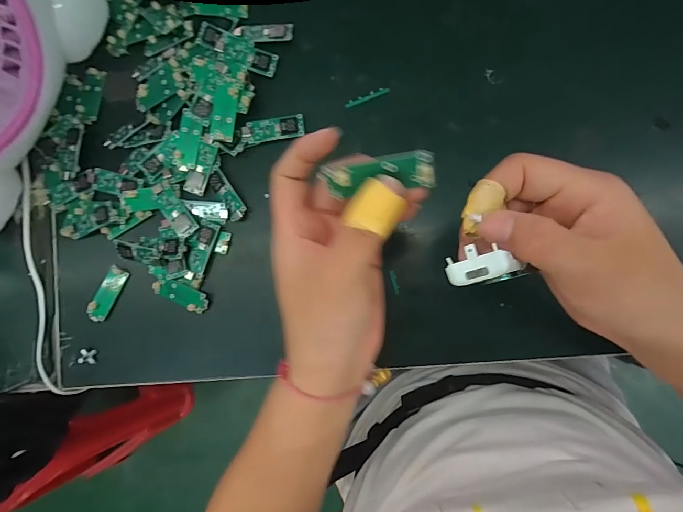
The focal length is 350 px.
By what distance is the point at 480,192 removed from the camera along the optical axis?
0.530 feet

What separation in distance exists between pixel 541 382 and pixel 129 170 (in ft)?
1.40

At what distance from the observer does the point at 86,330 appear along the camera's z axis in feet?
1.04

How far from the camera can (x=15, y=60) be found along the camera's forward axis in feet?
1.02

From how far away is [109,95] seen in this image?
327 millimetres

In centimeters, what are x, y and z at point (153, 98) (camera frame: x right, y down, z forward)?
(-16.5, -13.8, 31.1)

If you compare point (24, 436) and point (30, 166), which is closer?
point (30, 166)

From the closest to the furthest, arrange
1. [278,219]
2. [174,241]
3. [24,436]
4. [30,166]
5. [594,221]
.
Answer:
[594,221] → [278,219] → [174,241] → [30,166] → [24,436]

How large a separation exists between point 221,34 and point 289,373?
0.931ft

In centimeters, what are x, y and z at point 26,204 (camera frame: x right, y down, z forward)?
(-28.9, -4.7, 32.5)

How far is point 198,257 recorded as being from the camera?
0.990 feet

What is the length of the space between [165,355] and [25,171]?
0.21m

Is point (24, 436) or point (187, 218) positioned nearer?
point (187, 218)

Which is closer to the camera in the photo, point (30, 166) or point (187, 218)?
point (187, 218)

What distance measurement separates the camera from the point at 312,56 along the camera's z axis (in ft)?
0.99

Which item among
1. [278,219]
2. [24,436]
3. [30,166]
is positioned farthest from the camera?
[24,436]

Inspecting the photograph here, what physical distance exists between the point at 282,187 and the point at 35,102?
261 millimetres

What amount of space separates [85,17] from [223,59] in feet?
0.43

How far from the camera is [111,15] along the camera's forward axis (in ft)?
1.04

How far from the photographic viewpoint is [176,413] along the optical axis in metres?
1.02

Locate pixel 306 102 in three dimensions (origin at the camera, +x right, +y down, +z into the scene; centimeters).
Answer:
(-2.9, -13.0, 30.0)

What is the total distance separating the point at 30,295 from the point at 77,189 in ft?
0.34

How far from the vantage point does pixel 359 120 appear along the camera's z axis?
0.29 metres
